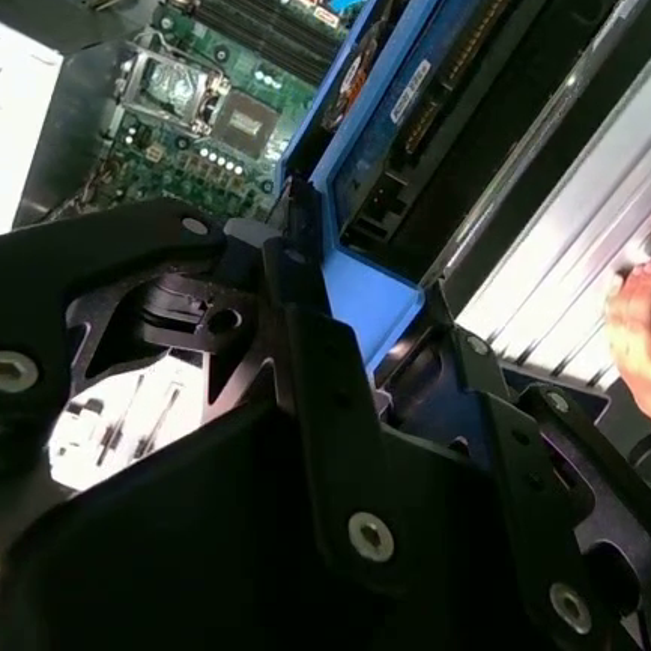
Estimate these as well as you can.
To fit around the processor chip seen at [245, 124], the fingers should spread 4 cm.
From where the picture was taken, the processor chip seen at [245, 124] is about 46 cm away.
